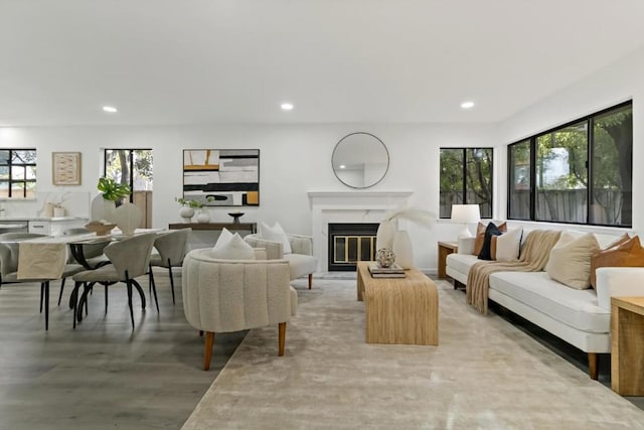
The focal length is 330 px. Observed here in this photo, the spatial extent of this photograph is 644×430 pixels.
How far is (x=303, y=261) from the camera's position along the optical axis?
4086 millimetres

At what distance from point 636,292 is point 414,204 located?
357 cm

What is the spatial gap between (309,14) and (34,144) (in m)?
5.89

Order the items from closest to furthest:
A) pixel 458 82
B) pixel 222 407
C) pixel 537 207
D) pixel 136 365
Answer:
1. pixel 222 407
2. pixel 136 365
3. pixel 458 82
4. pixel 537 207

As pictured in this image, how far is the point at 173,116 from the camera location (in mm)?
5145

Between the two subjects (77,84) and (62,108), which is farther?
(62,108)

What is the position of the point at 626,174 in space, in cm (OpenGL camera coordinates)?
(297, 39, -324)

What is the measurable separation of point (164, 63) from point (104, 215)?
1.80 meters

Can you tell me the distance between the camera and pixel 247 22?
2535 millimetres

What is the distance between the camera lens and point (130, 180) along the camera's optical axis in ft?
19.4

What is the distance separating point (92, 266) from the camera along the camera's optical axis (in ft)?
11.5

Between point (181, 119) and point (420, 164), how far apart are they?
3.98m

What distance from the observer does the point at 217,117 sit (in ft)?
17.1

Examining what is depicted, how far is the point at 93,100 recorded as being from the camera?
439 cm

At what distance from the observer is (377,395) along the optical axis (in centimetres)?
186

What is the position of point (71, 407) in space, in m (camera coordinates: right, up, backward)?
(-1.33, -1.02, -1.76)

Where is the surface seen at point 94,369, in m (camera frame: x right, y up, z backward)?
(-1.50, -1.01, -2.18)

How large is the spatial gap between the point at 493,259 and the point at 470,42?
246cm

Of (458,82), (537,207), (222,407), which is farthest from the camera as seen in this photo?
(537,207)

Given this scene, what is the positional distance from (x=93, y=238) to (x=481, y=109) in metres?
5.07

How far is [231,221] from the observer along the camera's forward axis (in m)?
5.64

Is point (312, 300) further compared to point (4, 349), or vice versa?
point (312, 300)

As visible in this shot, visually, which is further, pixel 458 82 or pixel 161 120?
pixel 161 120
